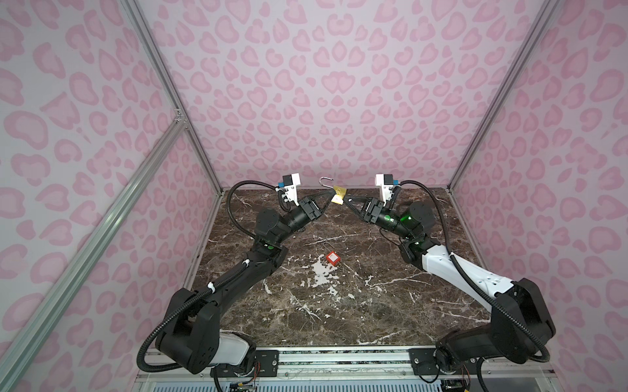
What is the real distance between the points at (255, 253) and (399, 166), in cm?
84.8
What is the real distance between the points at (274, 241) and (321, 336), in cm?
40.7
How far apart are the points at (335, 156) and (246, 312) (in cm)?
73.5
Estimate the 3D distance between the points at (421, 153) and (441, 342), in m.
0.78
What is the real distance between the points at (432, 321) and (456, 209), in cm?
58.8
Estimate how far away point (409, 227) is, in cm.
61.0
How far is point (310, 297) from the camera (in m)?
0.88
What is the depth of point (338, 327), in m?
0.82
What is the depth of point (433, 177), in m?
1.23
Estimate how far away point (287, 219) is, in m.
0.64
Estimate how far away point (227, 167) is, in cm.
117.2
